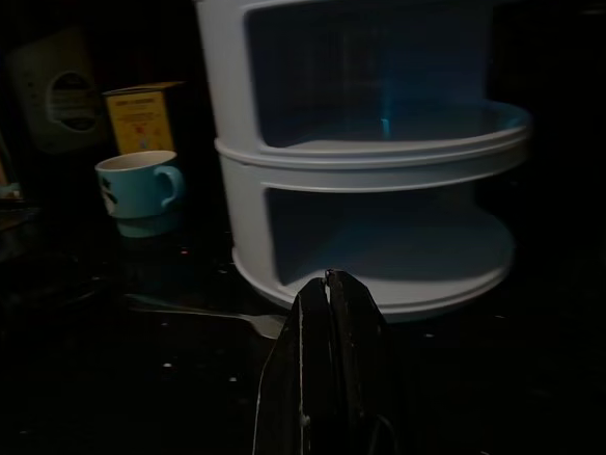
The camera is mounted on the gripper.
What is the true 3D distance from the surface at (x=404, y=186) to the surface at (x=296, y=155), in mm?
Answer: approx 65 millimetres
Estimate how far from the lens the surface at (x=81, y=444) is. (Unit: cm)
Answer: Somewhere near 21.1 centimetres.
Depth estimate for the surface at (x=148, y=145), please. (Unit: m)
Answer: The surface at (x=148, y=145) sits about 0.487 metres away.
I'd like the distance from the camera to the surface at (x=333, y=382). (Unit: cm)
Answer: Maybe 6.9 centimetres.
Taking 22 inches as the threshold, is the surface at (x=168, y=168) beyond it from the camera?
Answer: nope
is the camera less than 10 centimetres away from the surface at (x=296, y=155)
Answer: nope
